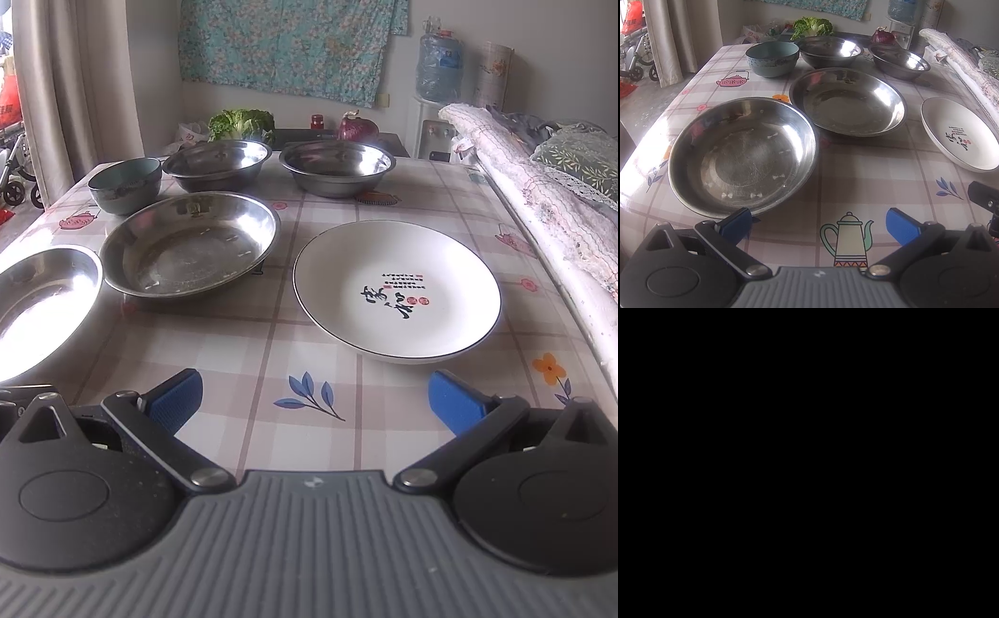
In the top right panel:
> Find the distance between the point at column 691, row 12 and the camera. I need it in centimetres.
121.5 centimetres or so.
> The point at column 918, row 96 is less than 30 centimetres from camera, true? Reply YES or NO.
NO
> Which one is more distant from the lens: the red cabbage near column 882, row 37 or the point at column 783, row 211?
The red cabbage near column 882, row 37 is the farther one.
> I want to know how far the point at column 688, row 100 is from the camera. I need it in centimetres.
The point at column 688, row 100 sits about 37.0 centimetres away.
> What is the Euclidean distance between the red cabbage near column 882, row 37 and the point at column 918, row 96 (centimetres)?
My estimate is 40.6 centimetres.
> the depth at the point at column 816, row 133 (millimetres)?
260 millimetres from the camera.
